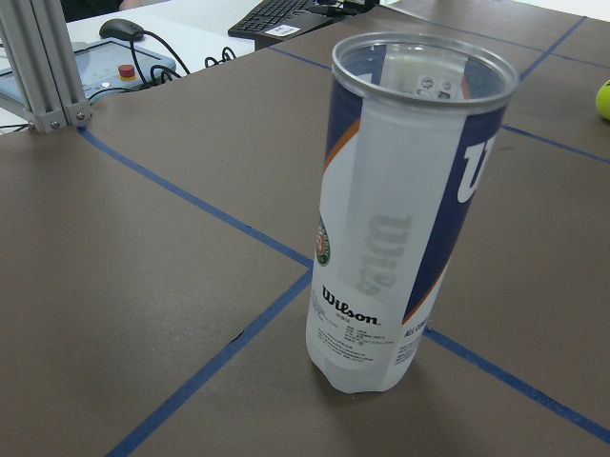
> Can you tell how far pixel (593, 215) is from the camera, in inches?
~18.5 in.
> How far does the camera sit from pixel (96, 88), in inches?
~31.4 in.
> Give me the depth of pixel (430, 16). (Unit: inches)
~40.6 in.
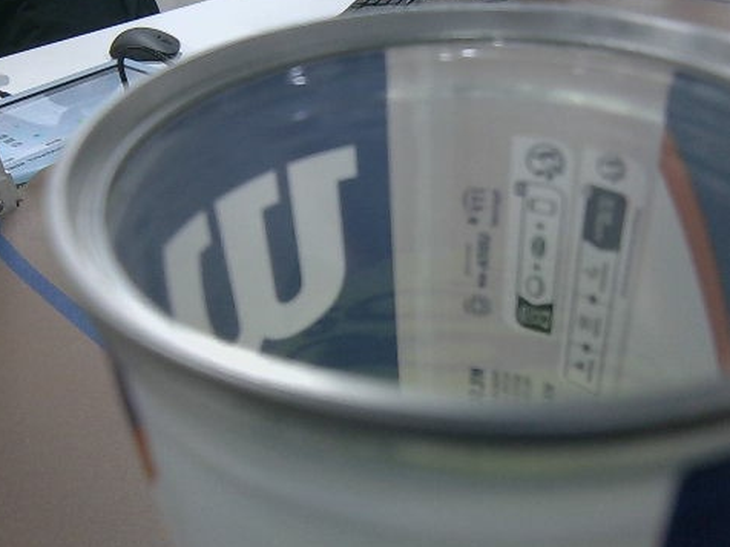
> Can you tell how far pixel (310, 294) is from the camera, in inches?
~6.7 in.
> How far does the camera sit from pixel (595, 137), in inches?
~6.3 in.
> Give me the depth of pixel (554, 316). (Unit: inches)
~7.2 in.
